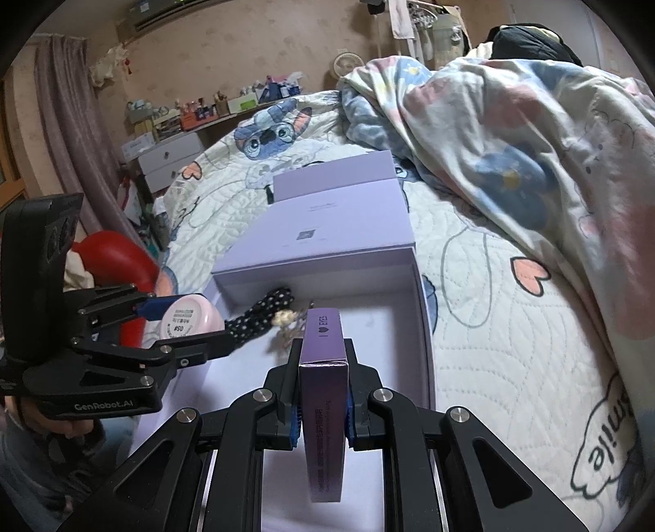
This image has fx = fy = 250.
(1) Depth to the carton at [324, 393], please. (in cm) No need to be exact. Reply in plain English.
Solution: It's 7 cm away.
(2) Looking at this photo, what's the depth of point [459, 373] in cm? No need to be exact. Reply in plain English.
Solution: 17 cm or so.
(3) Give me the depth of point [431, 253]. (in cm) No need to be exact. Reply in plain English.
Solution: I'd estimate 27 cm.
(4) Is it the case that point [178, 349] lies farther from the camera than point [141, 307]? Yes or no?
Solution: no
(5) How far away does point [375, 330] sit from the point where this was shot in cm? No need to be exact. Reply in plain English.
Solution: It's roughly 22 cm from the lens.
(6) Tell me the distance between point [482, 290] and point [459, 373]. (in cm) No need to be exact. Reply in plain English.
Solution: Roughly 9 cm in a straight line.
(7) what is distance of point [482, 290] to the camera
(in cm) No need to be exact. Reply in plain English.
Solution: The depth is 22 cm.
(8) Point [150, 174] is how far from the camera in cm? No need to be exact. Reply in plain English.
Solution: Estimated at 113 cm.
